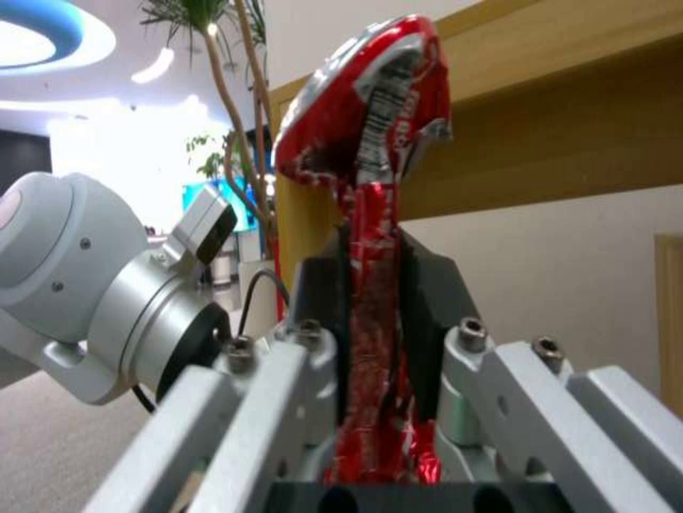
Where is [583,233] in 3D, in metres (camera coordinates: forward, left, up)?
(0.970, -0.681, 0.044)

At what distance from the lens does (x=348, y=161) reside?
0.399 feet

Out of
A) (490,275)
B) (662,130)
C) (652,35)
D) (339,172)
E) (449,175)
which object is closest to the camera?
(339,172)

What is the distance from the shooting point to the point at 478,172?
0.83 m

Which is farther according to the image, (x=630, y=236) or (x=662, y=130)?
(x=630, y=236)

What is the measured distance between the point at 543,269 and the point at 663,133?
1.385 feet

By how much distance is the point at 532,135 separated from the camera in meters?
0.77

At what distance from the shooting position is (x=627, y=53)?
0.42 m

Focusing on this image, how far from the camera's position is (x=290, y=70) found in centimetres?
162.9

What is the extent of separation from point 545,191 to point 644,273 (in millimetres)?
411

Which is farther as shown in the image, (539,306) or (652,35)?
(539,306)

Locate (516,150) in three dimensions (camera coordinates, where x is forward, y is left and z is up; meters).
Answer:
(0.785, -0.394, 0.177)

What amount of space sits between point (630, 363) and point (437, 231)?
0.59 m

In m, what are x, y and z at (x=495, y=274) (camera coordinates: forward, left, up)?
(1.090, -0.482, -0.048)

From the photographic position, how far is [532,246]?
103.4cm

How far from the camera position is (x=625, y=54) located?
0.42 meters

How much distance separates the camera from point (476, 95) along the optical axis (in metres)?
0.50

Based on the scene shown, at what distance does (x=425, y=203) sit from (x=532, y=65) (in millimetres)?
449

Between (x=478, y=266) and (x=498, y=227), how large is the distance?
111 millimetres

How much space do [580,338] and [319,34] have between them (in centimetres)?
133.6

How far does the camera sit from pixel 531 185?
0.78 m

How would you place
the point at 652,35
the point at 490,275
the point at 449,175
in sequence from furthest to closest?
the point at 490,275 > the point at 449,175 > the point at 652,35

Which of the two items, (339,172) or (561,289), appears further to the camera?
(561,289)
